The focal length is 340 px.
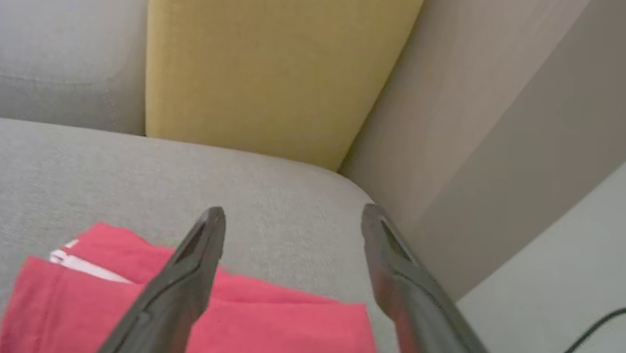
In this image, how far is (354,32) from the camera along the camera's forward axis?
0.386 meters

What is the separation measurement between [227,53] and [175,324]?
1.148ft

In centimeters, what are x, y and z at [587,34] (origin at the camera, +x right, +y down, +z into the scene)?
(22.0, -11.4, 28.4)

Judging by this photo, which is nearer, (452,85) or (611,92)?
(611,92)

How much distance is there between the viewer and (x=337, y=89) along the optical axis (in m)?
0.429

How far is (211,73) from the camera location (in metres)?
0.382

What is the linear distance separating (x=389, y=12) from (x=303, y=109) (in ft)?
0.474

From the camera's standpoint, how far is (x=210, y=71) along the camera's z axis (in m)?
0.381

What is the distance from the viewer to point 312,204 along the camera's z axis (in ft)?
1.197

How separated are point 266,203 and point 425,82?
0.827 ft

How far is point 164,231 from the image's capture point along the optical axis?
0.852 feet

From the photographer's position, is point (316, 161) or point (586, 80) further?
point (316, 161)

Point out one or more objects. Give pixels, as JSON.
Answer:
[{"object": "garment", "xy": [274, 349]}, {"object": "black cable", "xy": [585, 338]}]

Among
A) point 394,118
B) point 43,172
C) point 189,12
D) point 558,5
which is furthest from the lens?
point 394,118

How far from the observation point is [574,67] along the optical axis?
30.1cm

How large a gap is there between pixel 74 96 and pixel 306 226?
35.2cm

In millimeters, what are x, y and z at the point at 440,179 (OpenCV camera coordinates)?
(145, 4, 400)

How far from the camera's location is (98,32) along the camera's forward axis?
0.519m
